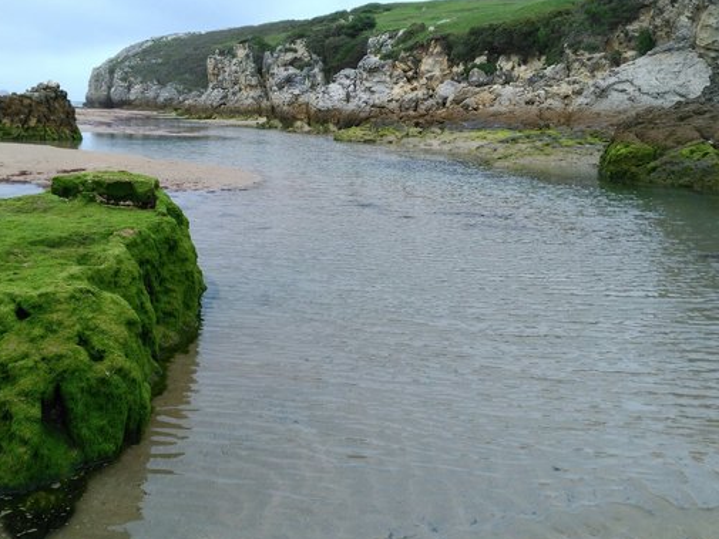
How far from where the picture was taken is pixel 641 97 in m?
44.4

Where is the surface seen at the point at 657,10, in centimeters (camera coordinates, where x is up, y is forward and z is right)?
(2009, 5456, 2301)

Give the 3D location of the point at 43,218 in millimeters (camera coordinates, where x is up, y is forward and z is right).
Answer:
(717, 9469, -4420)

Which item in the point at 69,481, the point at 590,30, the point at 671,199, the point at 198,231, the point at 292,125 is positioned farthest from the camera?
the point at 292,125

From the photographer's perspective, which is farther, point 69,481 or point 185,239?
point 185,239

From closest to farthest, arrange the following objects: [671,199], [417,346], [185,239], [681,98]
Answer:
[417,346], [185,239], [671,199], [681,98]

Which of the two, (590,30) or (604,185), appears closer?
(604,185)

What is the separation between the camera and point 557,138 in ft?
147

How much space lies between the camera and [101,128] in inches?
2671

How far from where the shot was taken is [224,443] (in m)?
6.38

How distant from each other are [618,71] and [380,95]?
27324 millimetres

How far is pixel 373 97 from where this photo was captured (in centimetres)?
6908

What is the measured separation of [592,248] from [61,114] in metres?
43.3

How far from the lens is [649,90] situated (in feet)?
144

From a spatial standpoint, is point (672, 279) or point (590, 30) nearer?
point (672, 279)

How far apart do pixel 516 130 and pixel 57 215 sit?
151ft

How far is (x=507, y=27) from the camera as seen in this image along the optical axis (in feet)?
220

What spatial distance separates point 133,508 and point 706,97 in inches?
1509

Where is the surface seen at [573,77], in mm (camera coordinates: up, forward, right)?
(15092, 54969, 16721)

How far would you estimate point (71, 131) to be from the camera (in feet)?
160

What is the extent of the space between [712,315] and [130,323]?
897 cm

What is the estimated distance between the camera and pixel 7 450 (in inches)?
207

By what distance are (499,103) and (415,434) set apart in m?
52.1
